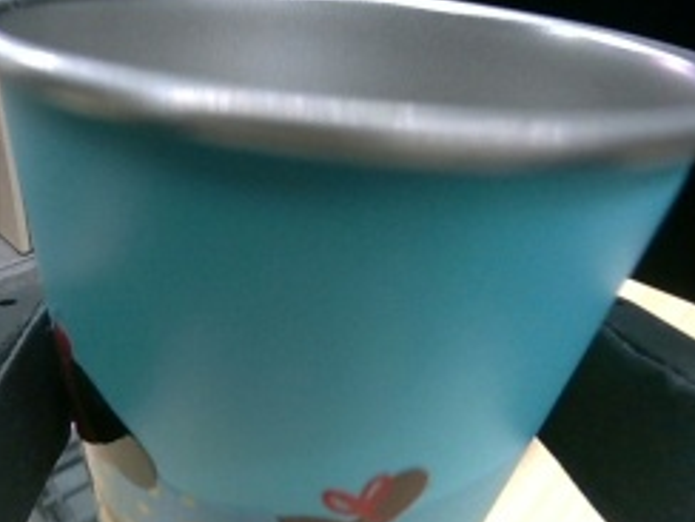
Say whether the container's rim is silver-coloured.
Yes, it's silver-coloured.
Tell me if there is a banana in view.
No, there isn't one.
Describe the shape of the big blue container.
It is round and tapers so that it's wider at the top than lower down.
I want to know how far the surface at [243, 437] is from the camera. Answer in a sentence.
I'd estimate 59 mm.
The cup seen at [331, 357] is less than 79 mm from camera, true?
yes
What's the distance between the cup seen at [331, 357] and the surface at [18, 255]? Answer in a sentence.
My estimate is 1805 mm.
